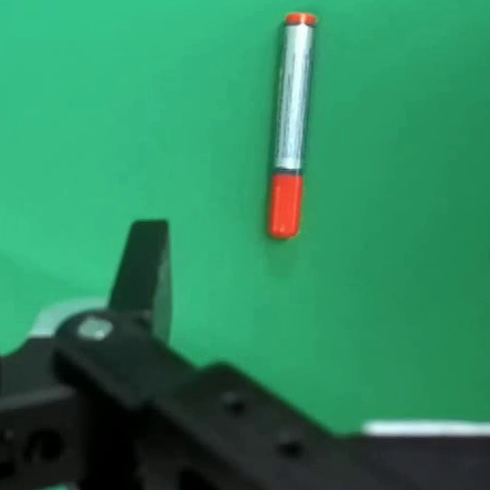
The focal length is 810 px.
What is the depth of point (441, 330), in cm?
48.5
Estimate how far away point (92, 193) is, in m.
0.467
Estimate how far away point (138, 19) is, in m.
0.470
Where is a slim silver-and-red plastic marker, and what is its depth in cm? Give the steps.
Pixel: (293, 107)
Edge pixels: (282, 238), (299, 12)
Span in the image = sqrt((299 - 282)^2 + (238 - 12)^2) = 227 px
Real span ≈ 13.1 cm
Depth = focal length * real span / span in the image = 810 * 13.1 / 227 = 46.7 cm
